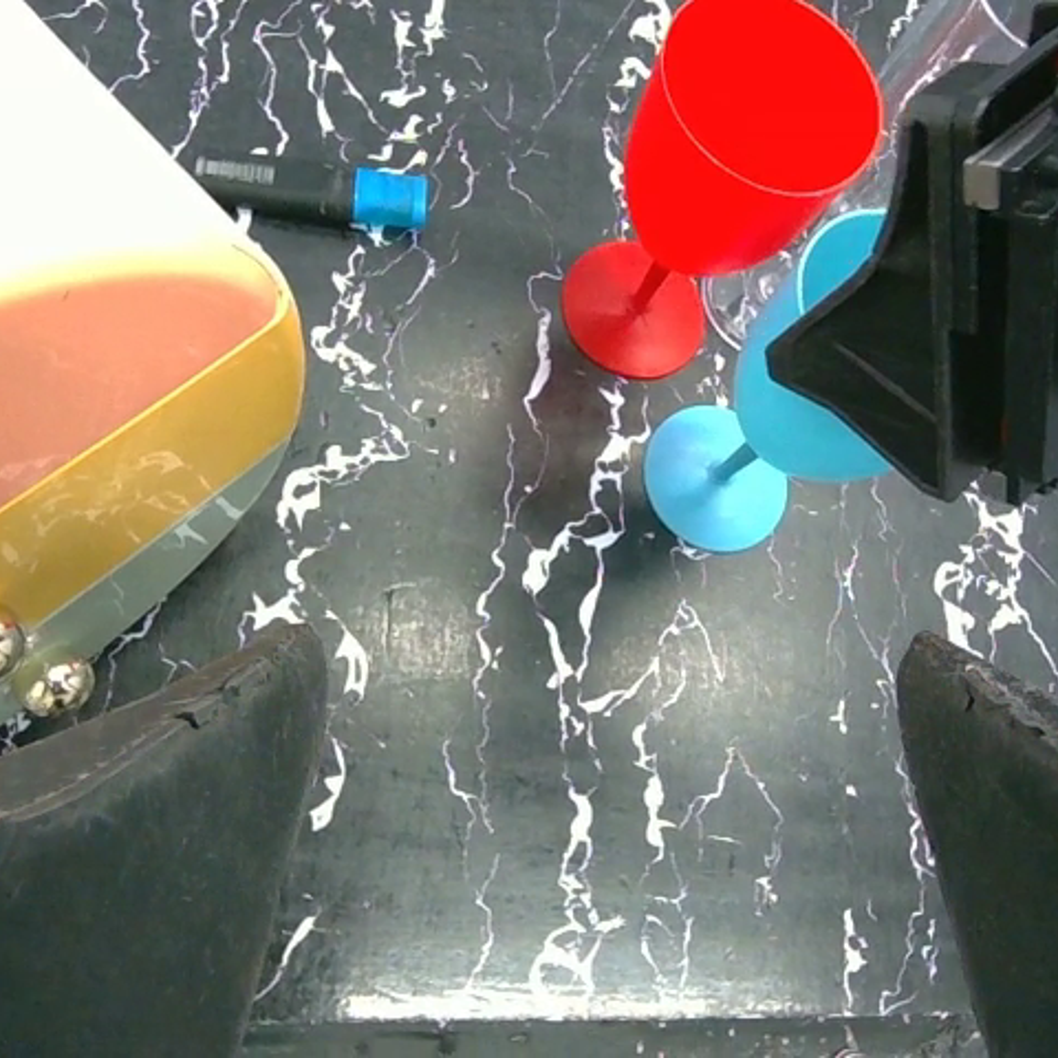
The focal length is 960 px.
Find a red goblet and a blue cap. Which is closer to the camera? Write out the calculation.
Red goblet: at (754, 131), depth ≈ 37.5 cm
Blue cap: at (391, 192), depth ≈ 43.6 cm
Compare the depths: 37.5 < 43.6
Answer: red goblet
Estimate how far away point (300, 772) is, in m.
0.139
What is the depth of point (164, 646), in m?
0.373
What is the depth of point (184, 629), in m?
0.377
